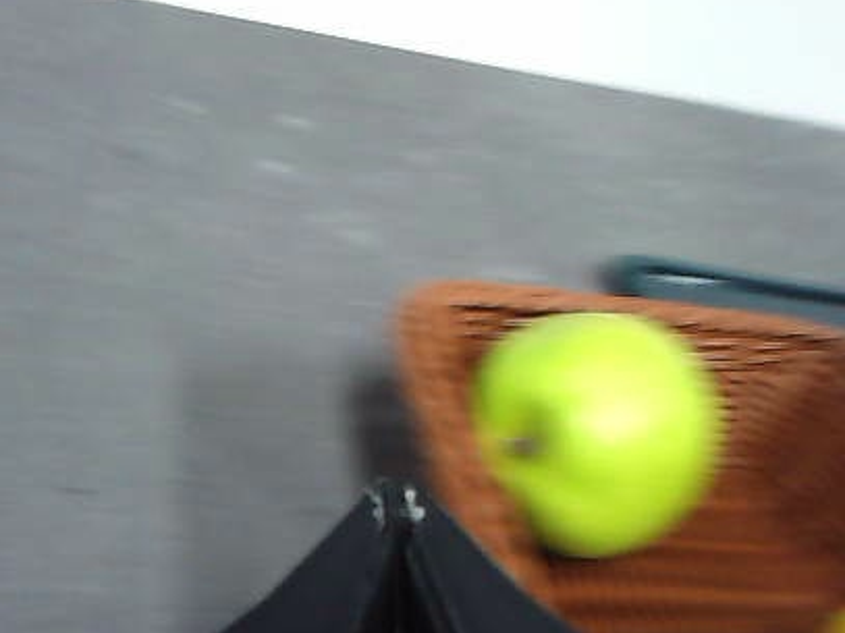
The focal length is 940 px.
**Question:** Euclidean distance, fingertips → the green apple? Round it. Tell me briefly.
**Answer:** Around 0.13 meters to the green apple.

